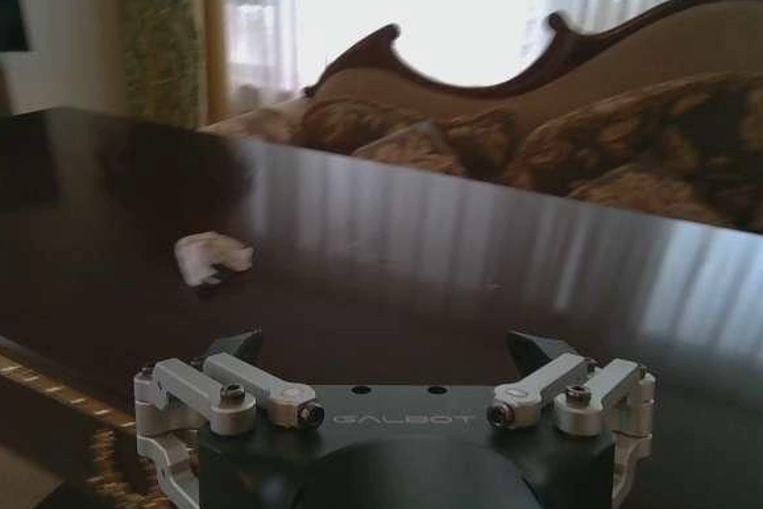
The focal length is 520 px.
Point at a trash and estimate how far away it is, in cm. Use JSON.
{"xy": [211, 256], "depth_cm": 39.8}
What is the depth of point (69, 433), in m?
0.343
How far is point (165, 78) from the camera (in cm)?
210.9
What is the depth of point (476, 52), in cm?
227.4
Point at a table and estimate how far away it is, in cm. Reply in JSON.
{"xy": [500, 260], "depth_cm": 45.1}
